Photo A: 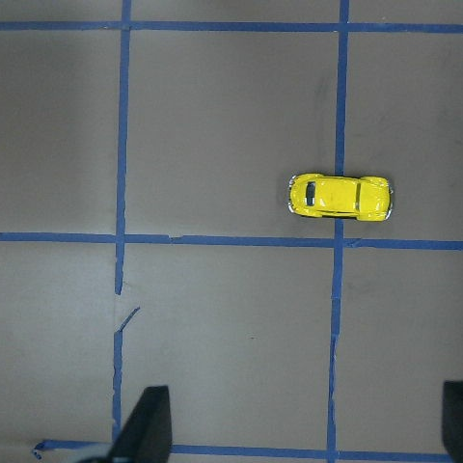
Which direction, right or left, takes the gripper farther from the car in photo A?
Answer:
left
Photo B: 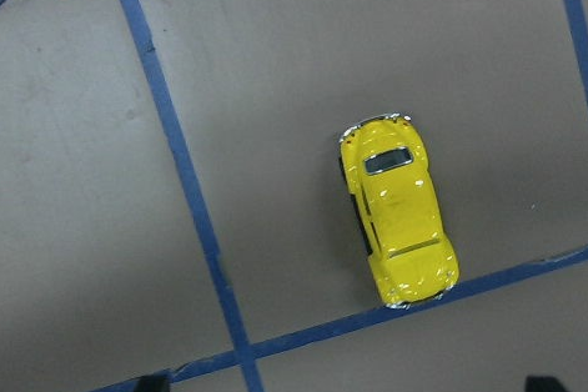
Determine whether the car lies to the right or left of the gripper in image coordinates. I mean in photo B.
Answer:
right
